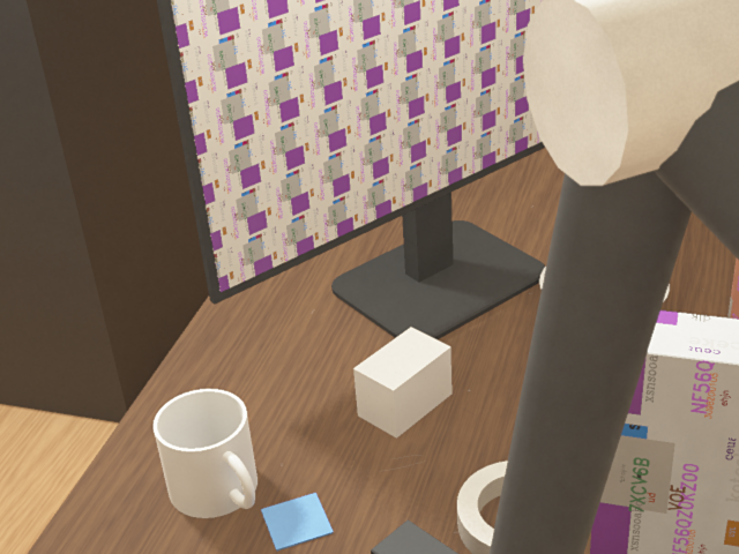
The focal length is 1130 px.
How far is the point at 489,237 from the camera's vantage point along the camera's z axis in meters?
1.403

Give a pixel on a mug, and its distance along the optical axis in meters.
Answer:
(208,469), 1.021 meters

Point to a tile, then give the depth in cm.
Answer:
[296, 522], 104.0 cm

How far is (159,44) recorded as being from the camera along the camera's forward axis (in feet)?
6.872

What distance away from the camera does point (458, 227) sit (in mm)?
1426

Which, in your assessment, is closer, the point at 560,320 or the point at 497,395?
the point at 560,320

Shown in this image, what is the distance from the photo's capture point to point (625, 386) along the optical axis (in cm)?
38.9

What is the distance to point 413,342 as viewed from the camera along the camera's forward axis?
115.2 cm

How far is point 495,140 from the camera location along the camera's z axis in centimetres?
129.7

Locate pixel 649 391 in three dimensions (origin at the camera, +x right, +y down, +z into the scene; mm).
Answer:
(199, 82, 796)

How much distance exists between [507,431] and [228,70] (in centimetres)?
44.3

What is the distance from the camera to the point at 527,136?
1329mm

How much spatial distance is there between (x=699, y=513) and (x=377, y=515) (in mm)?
315

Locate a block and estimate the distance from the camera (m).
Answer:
[403,381], 1.102 m

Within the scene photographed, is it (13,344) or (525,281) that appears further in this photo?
(13,344)

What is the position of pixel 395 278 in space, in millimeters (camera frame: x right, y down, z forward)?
(31, 2, 1341)

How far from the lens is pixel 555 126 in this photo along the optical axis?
319mm

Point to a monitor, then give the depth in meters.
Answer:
[353, 144], 1.160 meters

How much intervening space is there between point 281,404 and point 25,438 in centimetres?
112.9

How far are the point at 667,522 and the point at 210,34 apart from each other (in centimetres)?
56.3
